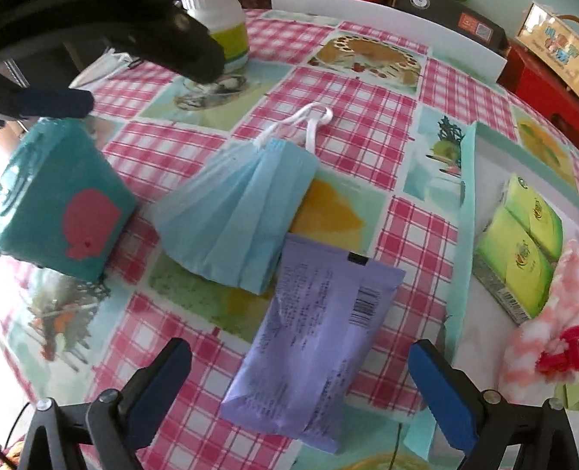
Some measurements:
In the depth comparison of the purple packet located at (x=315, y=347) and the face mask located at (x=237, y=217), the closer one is the purple packet.
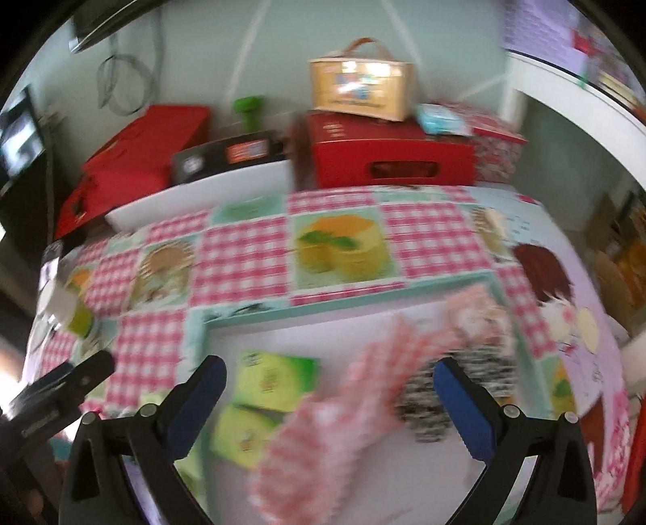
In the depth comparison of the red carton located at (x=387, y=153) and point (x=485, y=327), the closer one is point (x=485, y=327).
